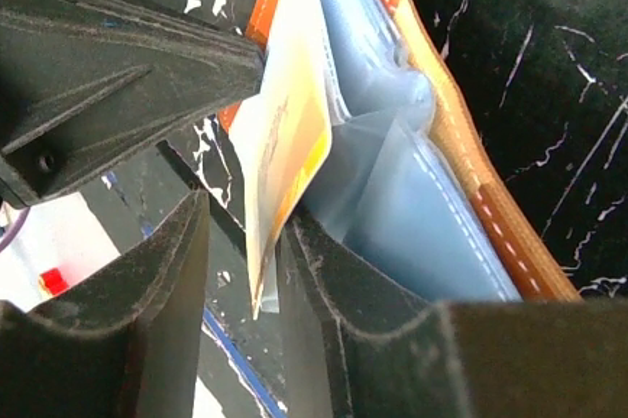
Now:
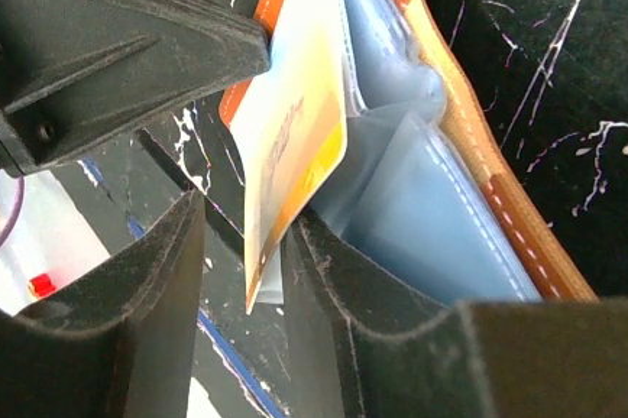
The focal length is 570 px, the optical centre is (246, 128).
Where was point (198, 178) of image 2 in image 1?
[218, 190]
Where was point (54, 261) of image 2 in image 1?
[65, 256]
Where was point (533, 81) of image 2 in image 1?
[612, 120]
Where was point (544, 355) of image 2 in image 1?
on the gripper
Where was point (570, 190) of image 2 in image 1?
out of view
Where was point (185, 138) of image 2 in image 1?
[205, 148]
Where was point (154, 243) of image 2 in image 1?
on the gripper
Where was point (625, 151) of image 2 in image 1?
out of view
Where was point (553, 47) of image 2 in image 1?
out of view
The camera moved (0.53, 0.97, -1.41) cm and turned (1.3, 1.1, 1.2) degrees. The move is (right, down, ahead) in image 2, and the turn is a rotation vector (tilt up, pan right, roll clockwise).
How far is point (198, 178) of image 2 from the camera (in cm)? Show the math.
In image 1: (218, 190)
Lens distortion: small
With the camera's turn undone = (218, 190) rotated by (-1.3, -1.1, -1.2) degrees = (208, 204)
Parallax in y = 204 − 178 = 26 px
Pixels from centre = 204 − 128 = 76 px
Depth = (focal length × move down − pixels from centre × move ahead) / parallax = (570 × 0.97 − 76 × (-1.41)) / 26 = (552.9 − (-107.16)) / 26 = 660.06 / 26 = 25.4 cm
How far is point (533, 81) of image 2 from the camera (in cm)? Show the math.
In image 1: (612, 120)
Lens distortion: small
With the camera's turn undone = (612, 120) rotated by (-1.3, -1.1, -1.2) degrees = (597, 125)
Parallax in x = 597 − 533 = 64 px
Pixels from centre = 597 − 246 = 351 px
Depth = (focal length × move right − pixels from centre × move ahead) / parallax = (570 × 0.53 − 351 × (-1.41)) / 64 = (302.1 − (-494.91)) / 64 = 797.01 / 64 = 12.5 cm
